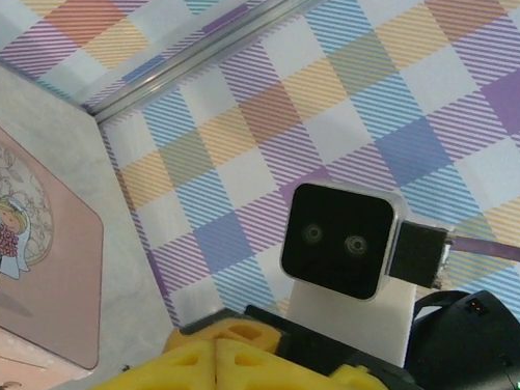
(1) If the robot's rightward approach in the camera view was meant to end in line with the cartoon couple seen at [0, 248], which error did it make, overshot or stopped short?
Solution: overshot
(2) Would a sideways shift to the camera's right take the gripper away from or toward the cartoon couple?
Solution: away from
